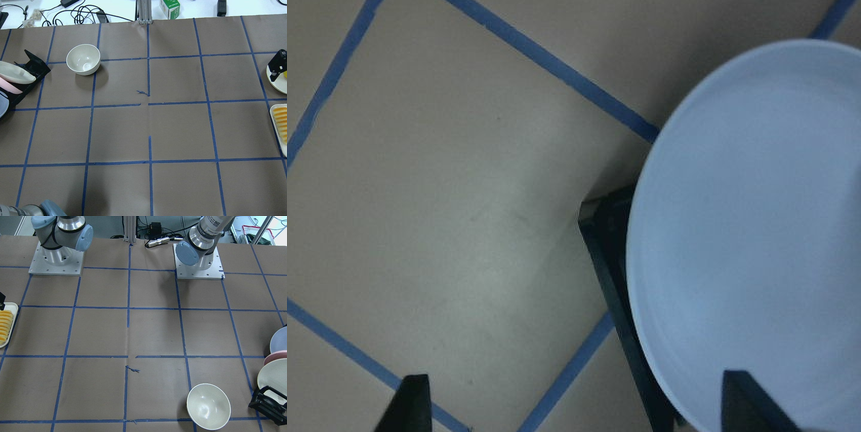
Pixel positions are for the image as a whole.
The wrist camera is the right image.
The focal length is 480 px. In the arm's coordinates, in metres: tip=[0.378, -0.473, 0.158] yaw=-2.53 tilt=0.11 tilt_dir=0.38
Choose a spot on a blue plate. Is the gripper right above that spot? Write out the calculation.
Blue plate: at (758, 241)
Spot straight below the gripper: (581, 277)
Gap right in the picture ≈ 0.104 m
Gap up in the picture ≈ 0.028 m
Picture right, in the arm's axes = (cos(yaw), sin(yaw)) = (cos(-2.53), sin(-2.53)) = (-0.819, -0.574)
Picture up, in the arm's axes = (-sin(yaw), cos(yaw)) = (0.574, -0.819)
Move = gap right * picture right + gap up * picture up = 0.104 * (-0.819, -0.574) + 0.028 * (0.574, -0.819) = (-0.069, -0.083) m
New position = tip + move = (0.378, -0.473) + (-0.069, -0.083) = (0.309, -0.556) m
Distance to move = sqrt((-0.069)^2 + (-0.083)^2) = 0.108 m
Lined up (within 0.02 m)? 0.108 >= 0.02, so no
